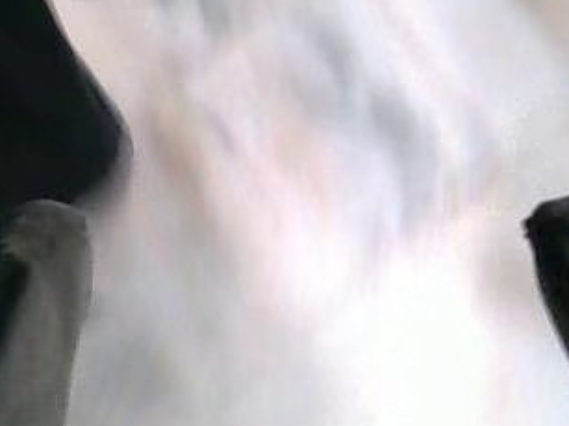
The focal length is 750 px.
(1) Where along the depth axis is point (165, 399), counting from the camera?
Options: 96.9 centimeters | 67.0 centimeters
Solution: 67.0 centimeters
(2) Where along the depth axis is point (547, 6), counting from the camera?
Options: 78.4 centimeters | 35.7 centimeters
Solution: 78.4 centimeters
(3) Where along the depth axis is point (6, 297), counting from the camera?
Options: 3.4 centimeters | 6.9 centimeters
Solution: 6.9 centimeters
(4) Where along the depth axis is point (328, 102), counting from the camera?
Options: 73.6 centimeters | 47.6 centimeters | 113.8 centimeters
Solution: 73.6 centimeters
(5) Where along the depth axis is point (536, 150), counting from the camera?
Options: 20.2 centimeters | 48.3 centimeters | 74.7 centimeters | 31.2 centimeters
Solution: 74.7 centimeters
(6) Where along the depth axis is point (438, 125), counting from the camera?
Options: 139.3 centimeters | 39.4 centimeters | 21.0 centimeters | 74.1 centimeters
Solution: 74.1 centimeters
